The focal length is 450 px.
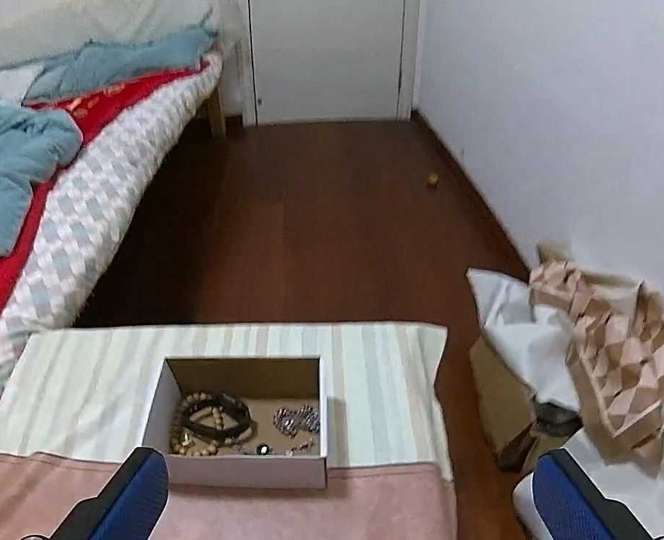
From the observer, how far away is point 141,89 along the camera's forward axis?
1438 mm

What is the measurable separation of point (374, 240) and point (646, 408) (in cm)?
106.0

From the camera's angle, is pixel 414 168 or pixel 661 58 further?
pixel 414 168

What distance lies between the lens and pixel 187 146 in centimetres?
223.5

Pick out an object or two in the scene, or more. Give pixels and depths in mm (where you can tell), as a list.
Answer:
- small open cardboard box [244, 473]: 390 mm
- black band [226, 408]
- silver chain [295, 416]

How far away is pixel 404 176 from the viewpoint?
191.3 cm

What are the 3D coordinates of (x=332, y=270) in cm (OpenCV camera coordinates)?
(0.2, 0.1, 140.4)

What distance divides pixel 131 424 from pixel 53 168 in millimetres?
715

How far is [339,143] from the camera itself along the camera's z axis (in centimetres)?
219.9

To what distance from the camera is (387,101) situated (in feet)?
7.935

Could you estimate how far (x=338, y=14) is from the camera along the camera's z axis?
6.795 feet

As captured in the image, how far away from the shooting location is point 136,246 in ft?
5.015

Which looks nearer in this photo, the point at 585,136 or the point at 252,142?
the point at 585,136

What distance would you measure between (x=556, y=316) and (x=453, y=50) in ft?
4.508

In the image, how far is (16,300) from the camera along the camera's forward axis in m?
0.604

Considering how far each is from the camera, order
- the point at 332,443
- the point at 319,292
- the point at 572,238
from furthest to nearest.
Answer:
the point at 319,292 > the point at 572,238 > the point at 332,443

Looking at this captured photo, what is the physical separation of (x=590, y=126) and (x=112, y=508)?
1.118m

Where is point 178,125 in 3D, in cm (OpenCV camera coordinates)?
(-50.3, -48.3, 136.4)
